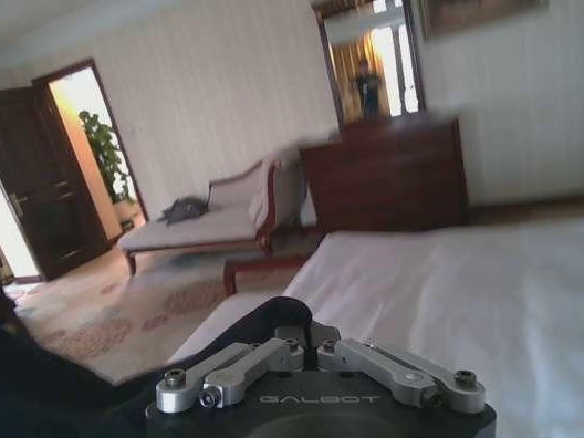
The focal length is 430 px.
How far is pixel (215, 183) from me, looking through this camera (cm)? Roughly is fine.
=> Around 416 cm.
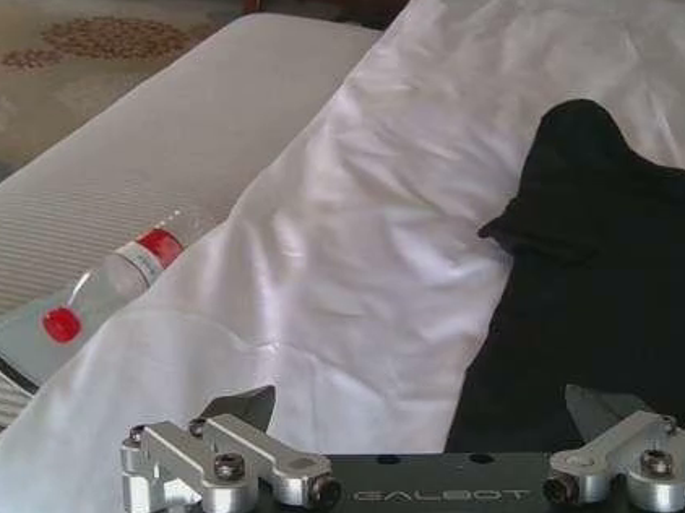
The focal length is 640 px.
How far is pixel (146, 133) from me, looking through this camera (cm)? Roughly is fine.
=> Around 105 cm.
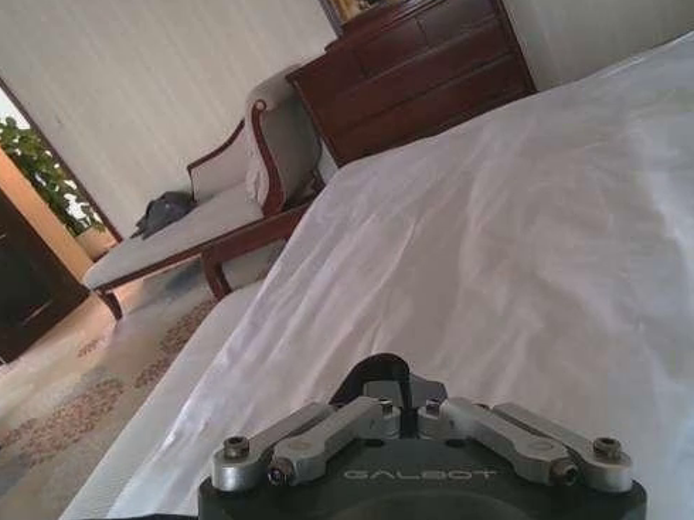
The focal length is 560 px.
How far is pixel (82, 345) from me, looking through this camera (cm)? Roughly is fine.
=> Around 373 cm.
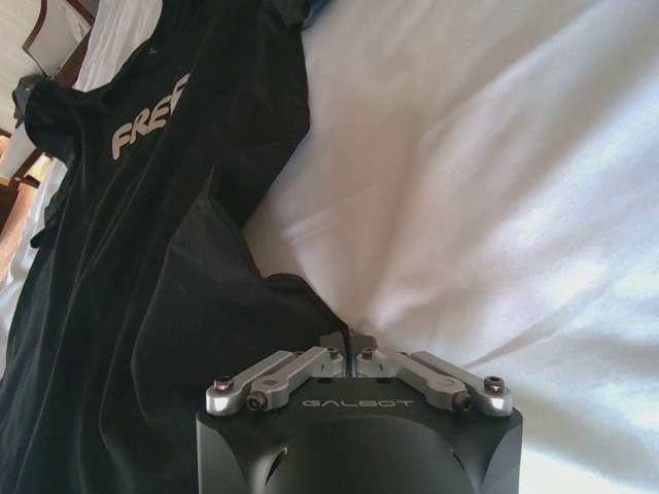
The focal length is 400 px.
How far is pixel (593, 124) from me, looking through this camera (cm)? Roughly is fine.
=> Around 17 cm.
